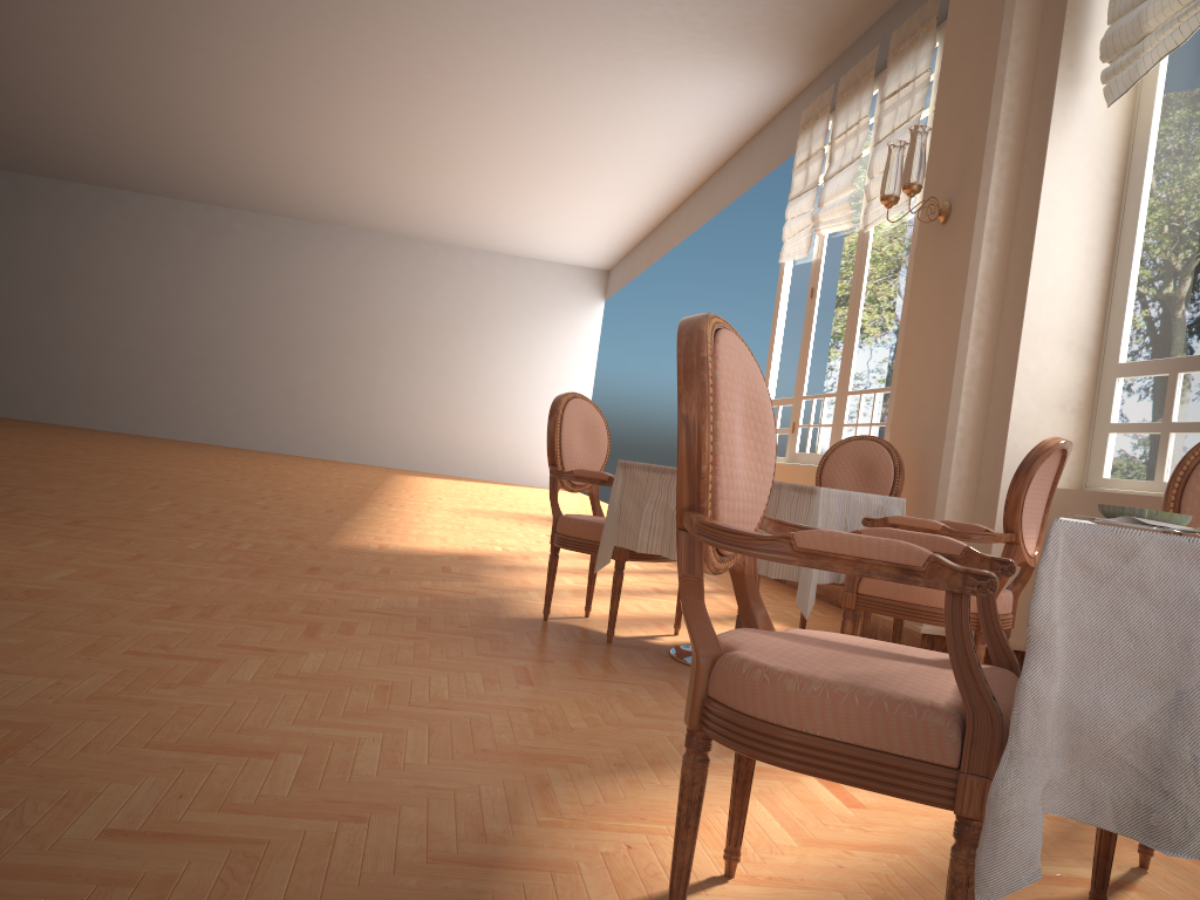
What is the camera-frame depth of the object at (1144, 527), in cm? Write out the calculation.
Edges: (1089, 518), (1199, 534)
Real size parallel to the image plane: about 14.1 cm
Apparent size = sqrt((1199 - 1089)^2 + (534 - 518)^2) = 111 px
Focal length: about 1040 px
Distance from the camera = focal length * real size / apparent size = 1040 * 14.1 / 111 = 132.1 cm
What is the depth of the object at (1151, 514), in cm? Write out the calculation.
Edges: (1098, 509), (1191, 520)
Real size parallel to the image plane: about 12.9 cm
Apparent size = sqrt((1191 - 1098)^2 + (520 - 509)^2) = 94 px
Distance from the camera = focal length * real size / apparent size = 1040 * 12.9 / 94 = 142.7 cm
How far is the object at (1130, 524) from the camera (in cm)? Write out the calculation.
Edges: (1089, 518), (1181, 529)
Real size parallel to the image plane: about 12.1 cm
Apparent size = sqrt((1181 - 1089)^2 + (529 - 518)^2) = 93 px
Distance from the camera = focal length * real size / apparent size = 1040 * 12.1 / 93 = 135.3 cm
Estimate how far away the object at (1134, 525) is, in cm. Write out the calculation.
Edges: (1091, 518), (1192, 533)
Real size parallel to the image plane: about 13.1 cm
Apparent size = sqrt((1192 - 1091)^2 + (533 - 518)^2) = 102 px
Distance from the camera = focal length * real size / apparent size = 1040 * 13.1 / 102 = 133.6 cm
